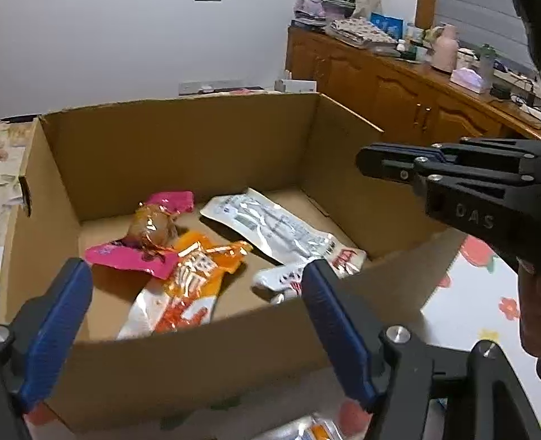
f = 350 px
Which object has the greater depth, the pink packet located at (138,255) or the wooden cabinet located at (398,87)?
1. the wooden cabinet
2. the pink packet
1
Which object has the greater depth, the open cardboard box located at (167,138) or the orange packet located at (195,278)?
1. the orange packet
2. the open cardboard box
2
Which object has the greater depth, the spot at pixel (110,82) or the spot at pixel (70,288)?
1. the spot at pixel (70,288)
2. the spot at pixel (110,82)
2
